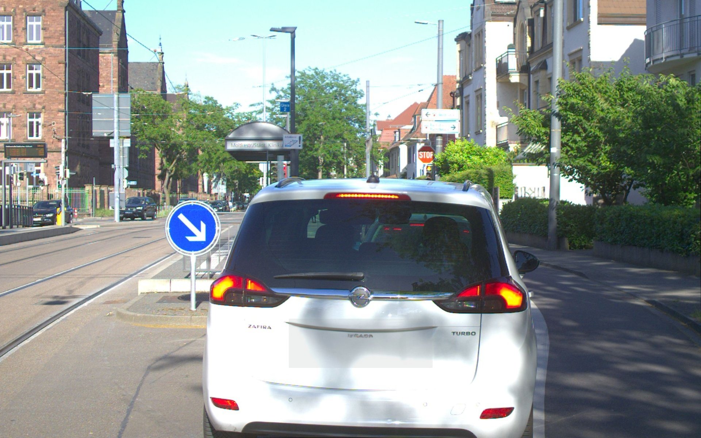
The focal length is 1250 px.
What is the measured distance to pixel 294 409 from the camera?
20.3ft

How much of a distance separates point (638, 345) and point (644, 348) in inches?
8.7

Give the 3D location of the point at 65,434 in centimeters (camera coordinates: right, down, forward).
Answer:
(-181, 140, 801)

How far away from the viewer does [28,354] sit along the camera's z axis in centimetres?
1210

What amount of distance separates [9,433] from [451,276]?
343cm

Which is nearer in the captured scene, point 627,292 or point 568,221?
point 627,292

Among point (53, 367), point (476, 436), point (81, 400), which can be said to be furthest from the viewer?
point (53, 367)

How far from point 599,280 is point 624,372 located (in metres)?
12.8

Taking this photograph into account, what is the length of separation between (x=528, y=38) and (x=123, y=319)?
176ft

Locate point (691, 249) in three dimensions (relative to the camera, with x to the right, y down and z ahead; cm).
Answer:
(669, 68, 2440)

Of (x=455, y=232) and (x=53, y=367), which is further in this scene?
(x=53, y=367)

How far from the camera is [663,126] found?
2897cm

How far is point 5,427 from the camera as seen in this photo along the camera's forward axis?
27.0 feet

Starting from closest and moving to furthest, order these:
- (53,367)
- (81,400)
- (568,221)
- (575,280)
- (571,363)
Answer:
(81,400) < (53,367) < (571,363) < (575,280) < (568,221)

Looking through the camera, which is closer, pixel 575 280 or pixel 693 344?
pixel 693 344

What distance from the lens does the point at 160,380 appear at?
10.3 metres

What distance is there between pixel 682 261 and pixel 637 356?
13.2 m

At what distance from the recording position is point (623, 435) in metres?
8.40

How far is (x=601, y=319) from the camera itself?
16297mm

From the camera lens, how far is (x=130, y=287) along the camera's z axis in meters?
20.6

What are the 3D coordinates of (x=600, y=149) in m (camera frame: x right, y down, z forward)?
(6.98, -1.79, 34.58)

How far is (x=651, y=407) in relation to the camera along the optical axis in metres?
9.62

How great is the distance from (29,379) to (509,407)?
17.9ft
